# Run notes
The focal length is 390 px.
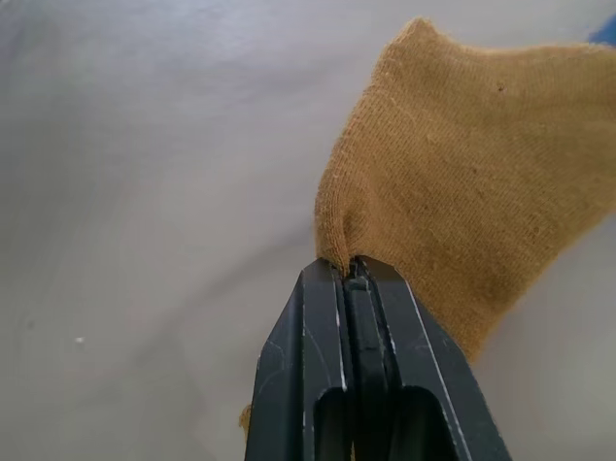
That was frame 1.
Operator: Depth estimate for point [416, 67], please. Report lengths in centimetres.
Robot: Looks like 11.7 centimetres.
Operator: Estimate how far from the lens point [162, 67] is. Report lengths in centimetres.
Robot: 20.8 centimetres, roughly.
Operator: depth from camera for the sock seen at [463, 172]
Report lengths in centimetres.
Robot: It's 11.3 centimetres away.
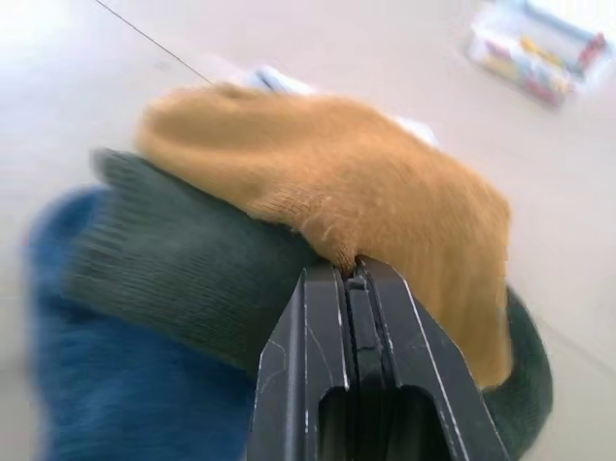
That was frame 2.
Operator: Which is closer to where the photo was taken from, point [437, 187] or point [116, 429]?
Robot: Closer: point [116, 429]
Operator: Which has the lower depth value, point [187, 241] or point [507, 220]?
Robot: Pretty sure it's point [187, 241].
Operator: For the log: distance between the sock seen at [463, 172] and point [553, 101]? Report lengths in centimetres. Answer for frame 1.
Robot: ~4.0 centimetres
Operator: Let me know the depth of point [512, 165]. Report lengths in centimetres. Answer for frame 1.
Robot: I'd say 11.3 centimetres.
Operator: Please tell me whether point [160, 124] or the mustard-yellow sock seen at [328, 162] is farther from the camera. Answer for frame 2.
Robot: Point [160, 124].
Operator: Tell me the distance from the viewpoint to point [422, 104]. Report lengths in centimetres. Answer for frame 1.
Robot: 11.7 centimetres from the camera.
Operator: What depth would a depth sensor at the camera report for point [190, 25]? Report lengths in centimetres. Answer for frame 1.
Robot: I'd say 21.9 centimetres.
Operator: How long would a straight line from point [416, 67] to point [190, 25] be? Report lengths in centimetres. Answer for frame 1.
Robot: ~15.9 centimetres
